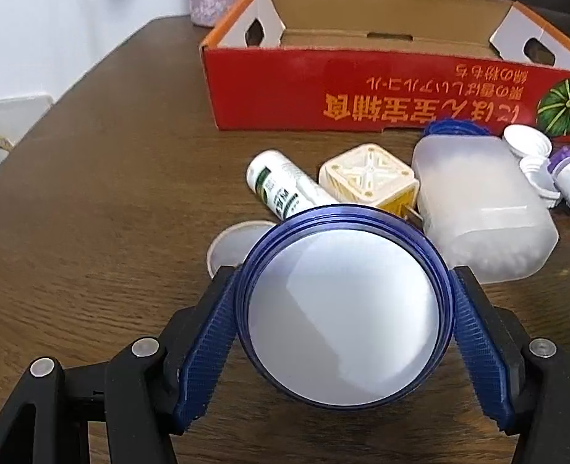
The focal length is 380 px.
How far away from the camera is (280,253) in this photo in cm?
12.2

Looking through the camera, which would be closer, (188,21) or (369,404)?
(369,404)

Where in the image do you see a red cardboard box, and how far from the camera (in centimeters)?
(408, 96), 24.5 centimeters

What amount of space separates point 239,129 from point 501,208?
0.202 m

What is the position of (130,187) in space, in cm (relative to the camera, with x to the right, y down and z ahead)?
(-11.0, -2.7, 25.2)

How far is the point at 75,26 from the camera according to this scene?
23.15 inches

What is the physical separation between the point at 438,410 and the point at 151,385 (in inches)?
4.84

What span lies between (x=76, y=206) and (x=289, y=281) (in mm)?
197

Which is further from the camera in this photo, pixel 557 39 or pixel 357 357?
pixel 557 39

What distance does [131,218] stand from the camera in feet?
0.761

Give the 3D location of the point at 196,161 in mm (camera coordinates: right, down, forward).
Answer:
(-65, -49, 266)

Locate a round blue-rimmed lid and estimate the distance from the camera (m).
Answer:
(343, 315), 0.113 m

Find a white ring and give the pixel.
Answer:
[229, 250]

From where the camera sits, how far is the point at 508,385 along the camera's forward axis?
0.207 ft

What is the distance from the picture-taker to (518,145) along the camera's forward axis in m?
0.231

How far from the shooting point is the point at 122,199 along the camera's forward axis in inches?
9.62

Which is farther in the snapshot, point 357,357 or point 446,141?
point 446,141

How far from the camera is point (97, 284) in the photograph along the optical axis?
0.199 metres

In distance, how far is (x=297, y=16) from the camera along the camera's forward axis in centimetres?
40.8

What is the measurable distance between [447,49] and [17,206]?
0.476 m
